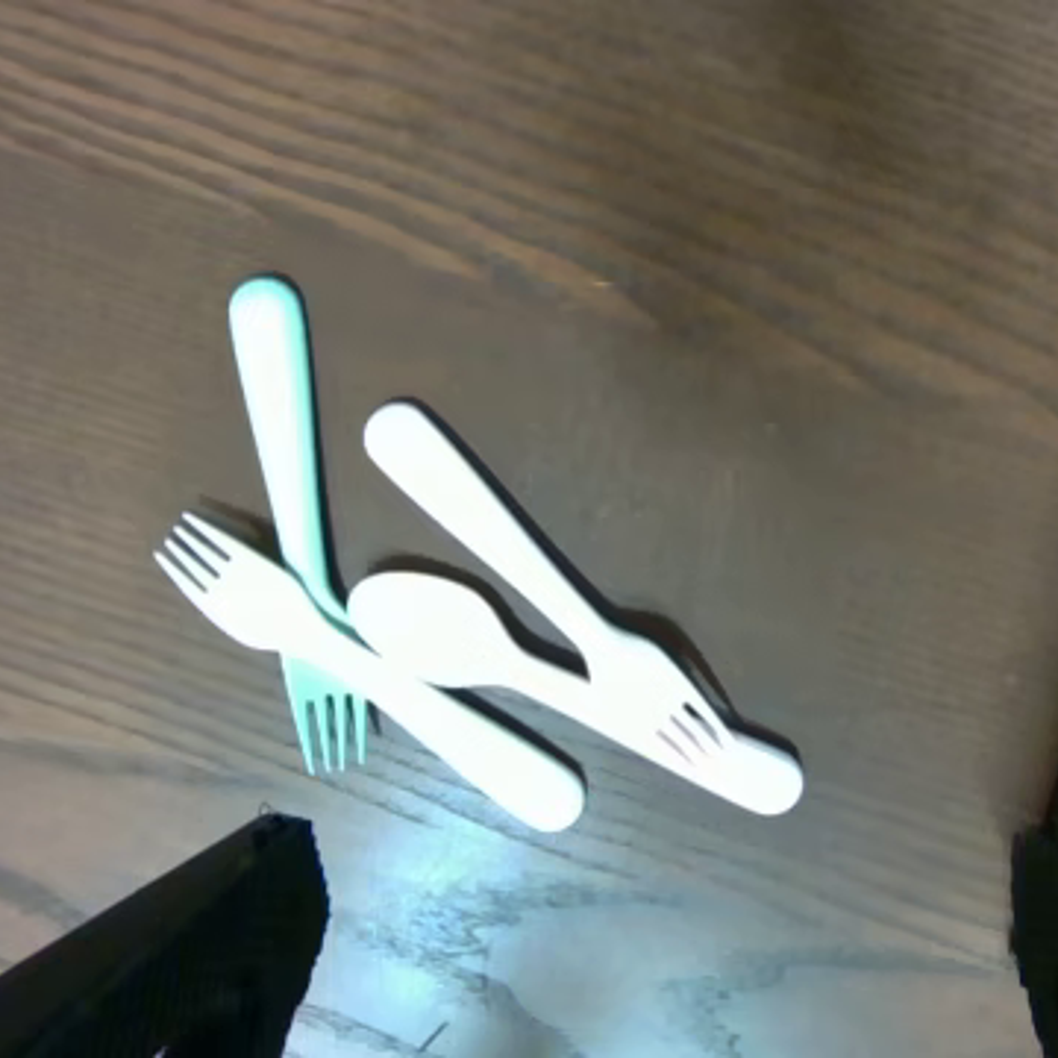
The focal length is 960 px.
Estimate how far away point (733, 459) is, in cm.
32.2
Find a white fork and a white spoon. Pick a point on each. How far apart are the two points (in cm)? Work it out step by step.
White fork: at (242, 589), depth ≈ 30.0 cm
White spoon: at (424, 618), depth ≈ 30.8 cm
Difference in the image plane ≈ 5.6 cm
Depth difference = 30.8 − 30.0 = 0.8 cm
Distance = √(difference in the image plane² + depth difference²) = √(5.6² + 0.8²) = 5.7 cm
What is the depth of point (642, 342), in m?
0.321
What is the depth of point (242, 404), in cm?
31.5
